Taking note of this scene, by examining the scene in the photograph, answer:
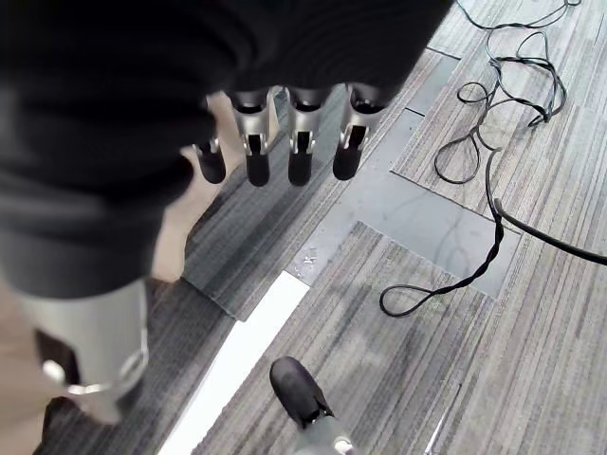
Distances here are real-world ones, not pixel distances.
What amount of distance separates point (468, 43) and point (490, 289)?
770 millimetres

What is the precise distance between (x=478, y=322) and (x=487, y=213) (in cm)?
25.8

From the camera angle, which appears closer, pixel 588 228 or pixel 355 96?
pixel 355 96

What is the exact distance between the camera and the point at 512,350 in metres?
0.58

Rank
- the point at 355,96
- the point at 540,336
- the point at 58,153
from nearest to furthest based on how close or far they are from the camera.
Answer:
the point at 58,153 < the point at 355,96 < the point at 540,336

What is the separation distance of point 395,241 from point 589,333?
1.339 feet

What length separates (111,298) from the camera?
0.216ft

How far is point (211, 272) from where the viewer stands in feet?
2.13

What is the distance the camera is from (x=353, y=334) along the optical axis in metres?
0.60

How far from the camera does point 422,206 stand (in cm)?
70.5

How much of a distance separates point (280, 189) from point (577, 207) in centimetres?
69.3

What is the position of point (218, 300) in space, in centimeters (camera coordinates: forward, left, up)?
(63.0, 16.6, -11.8)

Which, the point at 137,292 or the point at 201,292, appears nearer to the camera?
the point at 137,292

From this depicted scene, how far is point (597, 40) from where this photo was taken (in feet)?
2.91

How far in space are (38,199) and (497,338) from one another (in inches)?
28.32

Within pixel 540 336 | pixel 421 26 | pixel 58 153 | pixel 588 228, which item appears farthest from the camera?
pixel 588 228

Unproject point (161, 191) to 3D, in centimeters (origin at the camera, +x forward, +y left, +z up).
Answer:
(6.3, 2.8, 1.1)

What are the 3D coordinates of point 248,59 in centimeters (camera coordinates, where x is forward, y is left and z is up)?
(6.0, 1.0, 3.7)

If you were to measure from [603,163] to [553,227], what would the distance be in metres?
0.25

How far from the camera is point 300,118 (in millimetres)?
160

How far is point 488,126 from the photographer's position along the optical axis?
0.78 meters

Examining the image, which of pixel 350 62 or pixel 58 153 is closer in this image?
pixel 58 153

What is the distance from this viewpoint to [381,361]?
0.58 m
